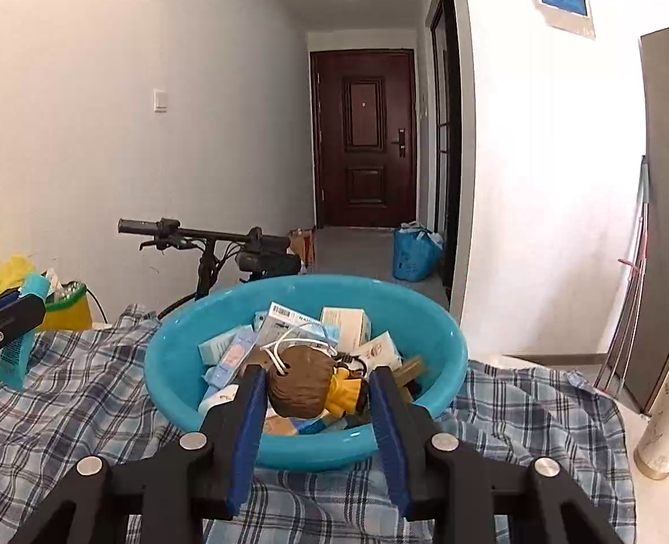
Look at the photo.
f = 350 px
what depth is the point at (348, 84) at
(in metres)
=> 3.71
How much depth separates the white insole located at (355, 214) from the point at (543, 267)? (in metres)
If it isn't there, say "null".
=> null
What's the depth to the point at (529, 323)? (in metres)
=> 1.55
Where in the image can you see a small brown-haired figurine? If it isn't there, say "null".
=> (304, 380)
